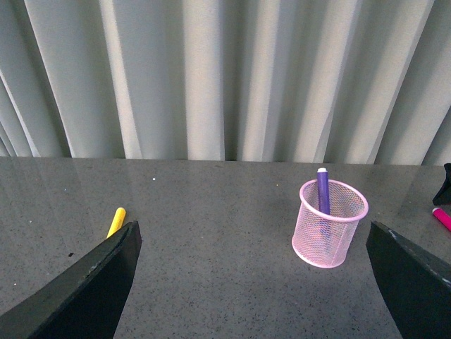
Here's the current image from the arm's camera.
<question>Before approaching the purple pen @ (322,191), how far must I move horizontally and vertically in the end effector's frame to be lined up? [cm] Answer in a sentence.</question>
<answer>In the end effector's frame, pointing the fingers straight at the purple pen @ (322,191) calls for a shift of 13.0 cm to the right and 15.3 cm down.</answer>
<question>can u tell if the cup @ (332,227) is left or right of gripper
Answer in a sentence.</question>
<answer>The cup @ (332,227) is positioned to the gripper's right.</answer>
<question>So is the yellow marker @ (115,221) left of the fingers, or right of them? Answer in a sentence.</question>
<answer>To grasp the yellow marker @ (115,221), the jaws have to slide left.</answer>
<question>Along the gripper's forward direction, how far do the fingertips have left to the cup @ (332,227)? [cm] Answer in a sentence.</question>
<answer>To be level with the cup @ (332,227), the gripper must still advance 19.7 cm.</answer>
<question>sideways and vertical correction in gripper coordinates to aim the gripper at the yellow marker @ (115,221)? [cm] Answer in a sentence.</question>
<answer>The alignment correction needed for the yellow marker @ (115,221) in the tool frame is 18.5 cm to the left and 22.4 cm down.</answer>
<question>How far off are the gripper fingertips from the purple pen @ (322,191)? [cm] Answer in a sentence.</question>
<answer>Measured from the fingertips, the purple pen @ (322,191) is 32.7 cm away.</answer>
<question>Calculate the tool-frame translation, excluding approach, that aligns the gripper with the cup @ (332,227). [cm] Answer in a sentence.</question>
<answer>In the gripper's own frame, pointing the fingers straight at the cup @ (332,227) calls for a shift of 12.7 cm to the right and 16.7 cm down.</answer>
